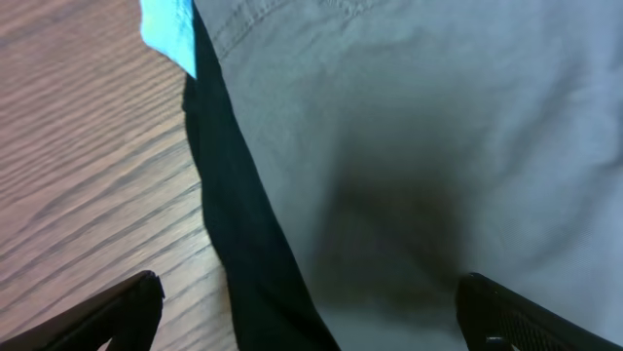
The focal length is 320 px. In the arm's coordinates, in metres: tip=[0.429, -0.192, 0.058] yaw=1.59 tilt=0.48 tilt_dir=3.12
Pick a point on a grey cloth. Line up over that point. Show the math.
Grey cloth: pixel (429, 110)
Spot straight below the gripper: (306, 267)
Error right in the image ≈ 0.044 m
Error up in the image ≈ 0.060 m
Image right, in the arm's axes = (cos(yaw), sin(yaw)) = (cos(1.59), sin(1.59)) = (-0.019, 1.000)
Image up, in the arm's axes = (-sin(yaw), cos(yaw)) = (-1.000, -0.019)
Move = error right × image right + error up × image up = 0.044 × (-0.019, 1.000) + 0.060 × (-1.000, -0.019) = (-0.061, 0.043) m
Target = tip + move = (0.429, -0.192) + (-0.061, 0.043) = (0.368, -0.149) m
Length of the move = √((-0.061)² + 0.043²) = 0.075 m
Lined up to begin with (within 0.02 m)? 0.075 ≥ 0.02, so no
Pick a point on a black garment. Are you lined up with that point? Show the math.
Black garment: pixel (277, 322)
Spot straight below the gripper: (306, 267)
Error right in the image ≈ -0.011 m
Error up in the image ≈ -0.025 m
Image right, in the arm's axes = (cos(yaw), sin(yaw)) = (cos(1.59), sin(1.59)) = (-0.019, 1.000)
Image up, in the arm's axes = (-sin(yaw), cos(yaw)) = (-1.000, -0.019)
Move = error right × image right + error up × image up = -0.011 × (-0.019, 1.000) + (-0.025) × (-1.000, -0.019) = (0.025, -0.011) m
Target = tip + move = (0.429, -0.192) + (0.025, -0.011) = (0.454, -0.203) m
Length of the move = √(0.025² + (-0.011)²) = 0.027 m
Lined up (within 0.02 m)? 0.027 ≥ 0.02, so no
